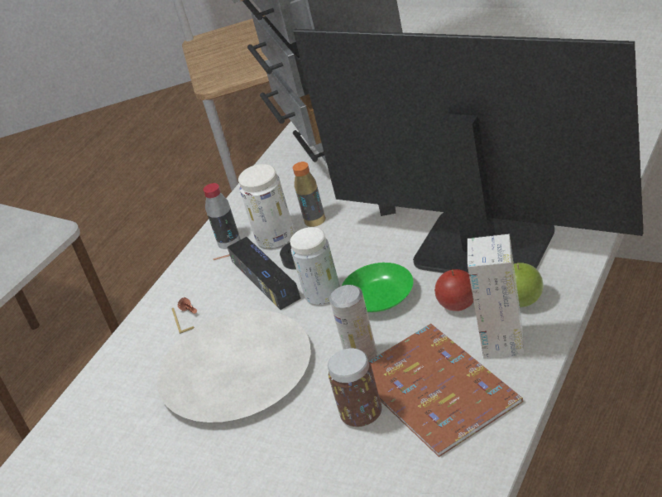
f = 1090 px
[request] Could you estimate how far the bottle located at (220, 216) is from the camera, in m?
[reply] 2.04 m.
[request] Which of these is closer to the viewer: the book located at (439, 389) or the box located at (264, 272)?
[reply] The book.
[request] Estimate depth: the jar located at (354, 388). Use m.
[reply] 1.60 m.
[request] How much distance separates the camera from the point at (342, 419), in m?
[reply] 1.66 m.
[request] Depth ordering question: the point at (440, 214) in front of the point at (635, 126) relative to the camera?
[reply] No.
[request] The point at (319, 200): less than 3 m from camera?
[reply] Yes.
[request] Depth estimate for the point at (155, 227), please. Use m.
[reply] 3.57 m.
